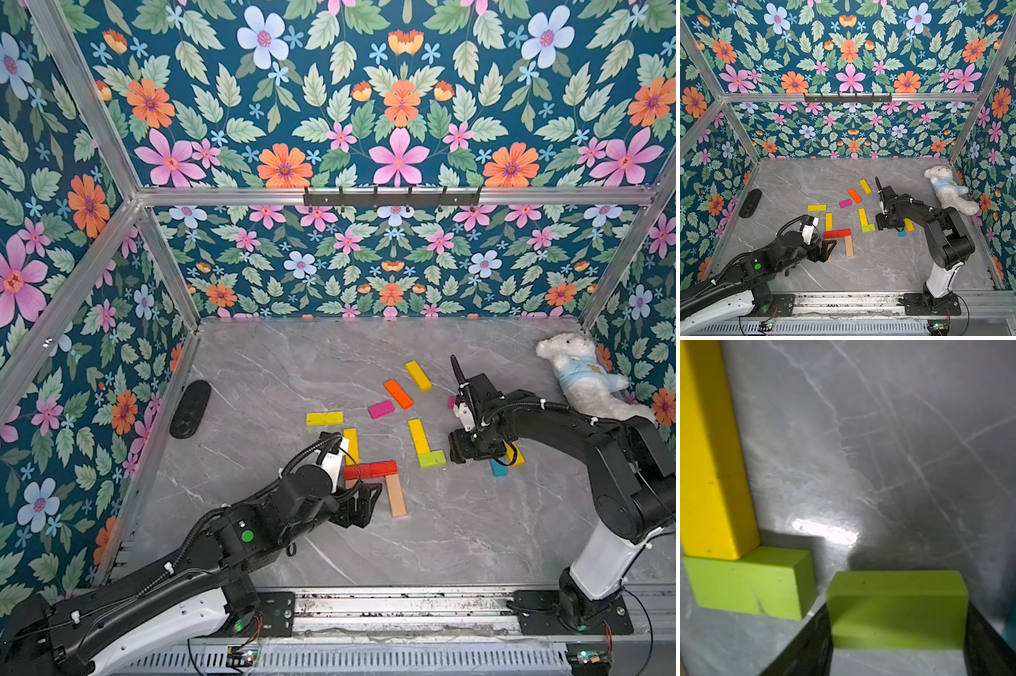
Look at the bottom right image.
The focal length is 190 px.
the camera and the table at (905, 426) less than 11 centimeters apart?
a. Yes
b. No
a.
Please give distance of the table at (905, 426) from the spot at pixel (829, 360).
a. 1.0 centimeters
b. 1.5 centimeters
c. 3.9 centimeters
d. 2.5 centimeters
c.
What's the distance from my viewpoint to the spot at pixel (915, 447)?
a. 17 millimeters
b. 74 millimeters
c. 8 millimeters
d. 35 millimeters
b.
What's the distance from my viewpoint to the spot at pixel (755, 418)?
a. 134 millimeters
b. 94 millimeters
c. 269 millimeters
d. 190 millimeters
b.
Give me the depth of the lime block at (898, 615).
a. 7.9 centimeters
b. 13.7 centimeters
a.
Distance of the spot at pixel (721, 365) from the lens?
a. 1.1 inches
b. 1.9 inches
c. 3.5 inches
c.
